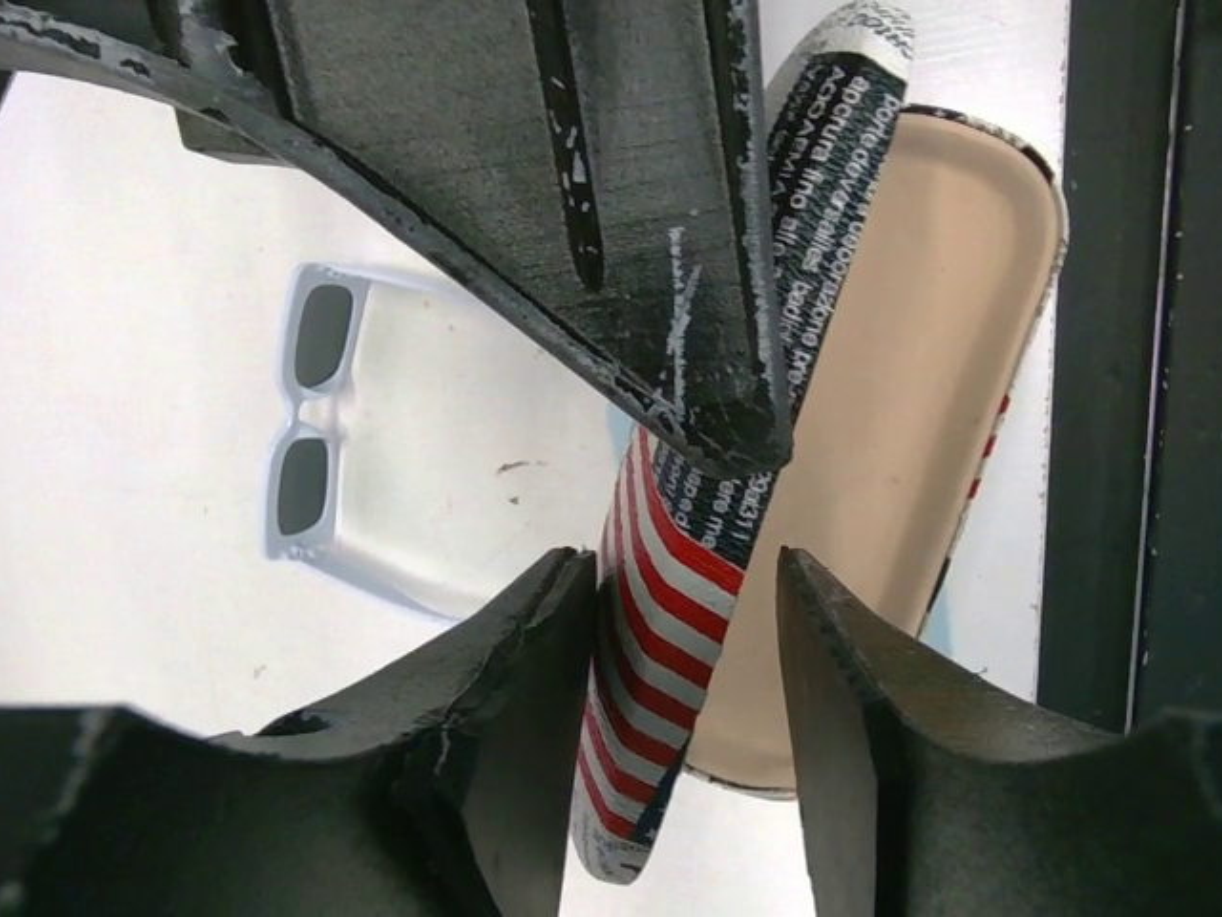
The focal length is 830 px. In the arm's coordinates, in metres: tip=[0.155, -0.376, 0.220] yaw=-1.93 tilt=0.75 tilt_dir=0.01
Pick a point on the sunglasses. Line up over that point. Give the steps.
Sunglasses: at (308, 438)
Spot straight below the gripper: (691, 584)
Error right in the picture ~ -0.255 m
Error up in the picture ~ -0.005 m, after correcting for the viewing angle (in raw pixels, the point is above the landing spot)
Picture right, in the arm's axes = (cos(yaw), sin(yaw)) = (cos(-1.93), sin(-1.93)) = (-0.352, -0.936)
Picture up, in the arm's axes = (-sin(yaw), cos(yaw)) = (0.936, -0.352)
Move = error right * picture right + error up * picture up = -0.255 * (-0.352, -0.936) + (-0.005) * (0.936, -0.352) = (0.085, 0.240) m
Target = tip + move = (0.155, -0.376) + (0.085, 0.240) = (0.240, -0.136) m
Length of the move = sqrt(0.085**2 + 0.240**2) = 0.255 m
Already lined up (within 0.02 m)? 0.255 >= 0.02, so no
